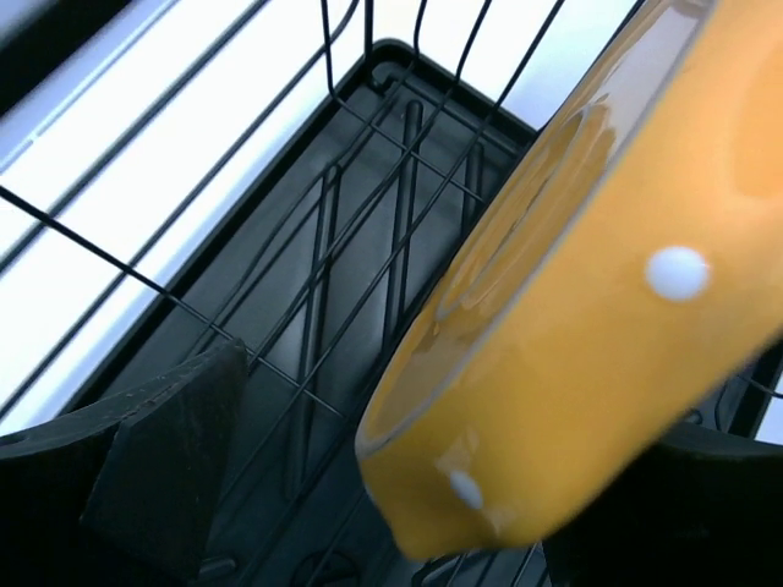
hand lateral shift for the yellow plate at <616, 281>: 37 mm to the right
